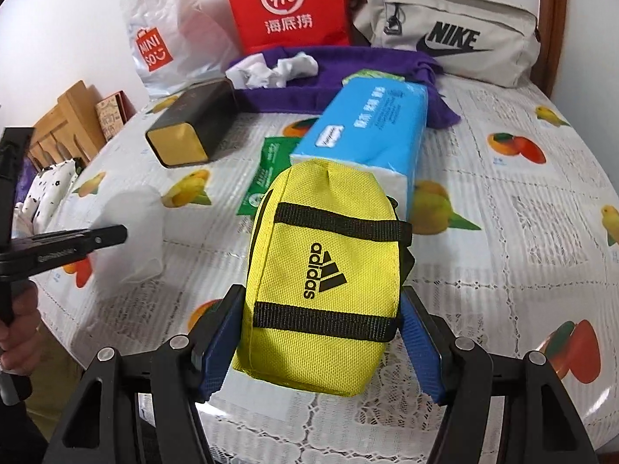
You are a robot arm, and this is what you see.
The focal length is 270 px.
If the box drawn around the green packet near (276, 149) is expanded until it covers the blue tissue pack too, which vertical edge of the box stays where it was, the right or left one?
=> left
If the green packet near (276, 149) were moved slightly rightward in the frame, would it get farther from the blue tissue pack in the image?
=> no
